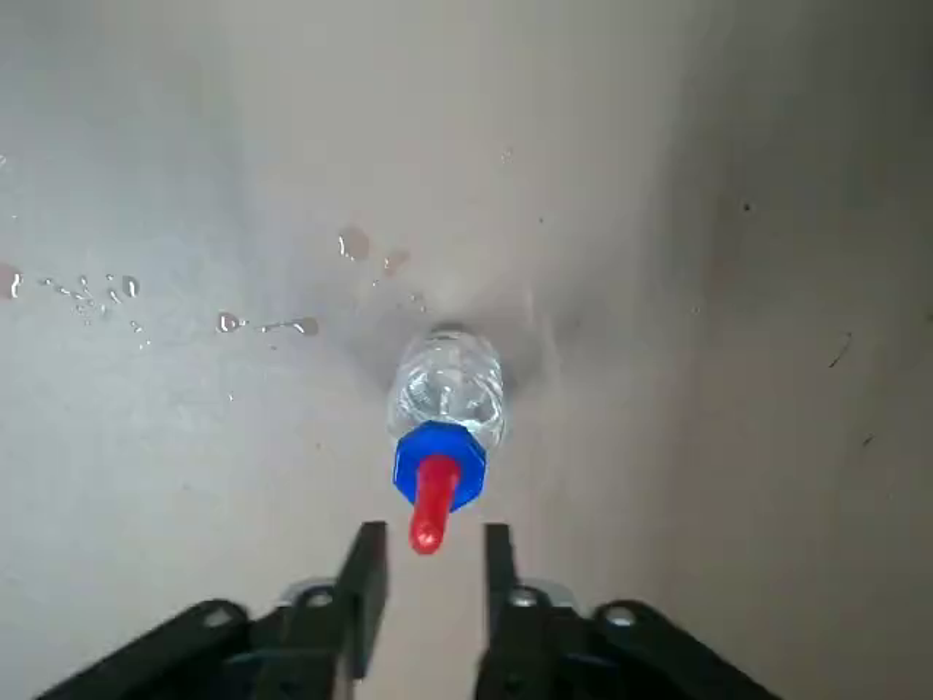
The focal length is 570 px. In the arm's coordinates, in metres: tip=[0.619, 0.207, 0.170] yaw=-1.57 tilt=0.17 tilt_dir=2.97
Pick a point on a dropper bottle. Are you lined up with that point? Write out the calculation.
Dropper bottle: pixel (445, 401)
Spot straight below the gripper: (445, 489)
Offset right in the image: about -0.004 m
Offset up in the image: about 0.012 m
Image right, in the arm's axes = (cos(yaw), sin(yaw)) = (cos(-1.57), sin(-1.57)) = (0.001, -1.000)
Image up, in the arm's axes = (-sin(yaw), cos(yaw)) = (1.000, 0.001)
Move = offset right * image right + offset up * image up = -0.004 * (0.001, -1.000) + 0.012 * (1.000, 0.001) = (0.012, 0.004) m
Target = tip + move = (0.619, 0.207) + (0.012, 0.004) = (0.631, 0.211) m
Distance to move = sqrt(0.012^2 + 0.004^2) = 0.013 m
Lined up (within 0.02 m)? 0.013 < 0.02, so yes
